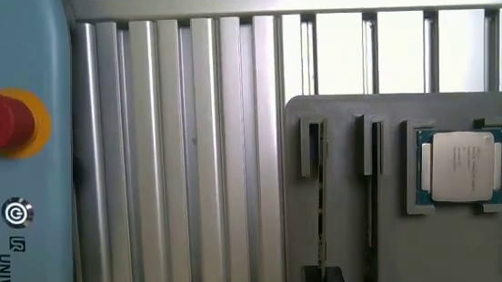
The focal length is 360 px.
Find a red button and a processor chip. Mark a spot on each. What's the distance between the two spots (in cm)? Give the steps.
Red button: pixel (15, 123), depth ≈ 17.7 cm
Processor chip: pixel (460, 166), depth ≈ 21.4 cm
Gap across the image ≈ 24.0 cm
Depth gap = 21.4 − 17.7 = 3.7 cm
Straight-line distance = √(gap across the image² + depth gap²) = √(24.0² + 3.7²) = 24.3 cm
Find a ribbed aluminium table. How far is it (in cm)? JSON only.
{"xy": [182, 181], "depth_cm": 23.8}
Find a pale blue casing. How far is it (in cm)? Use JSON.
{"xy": [32, 45], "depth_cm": 19.0}
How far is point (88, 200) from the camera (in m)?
0.238
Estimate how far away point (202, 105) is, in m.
0.235
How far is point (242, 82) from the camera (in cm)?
23.6
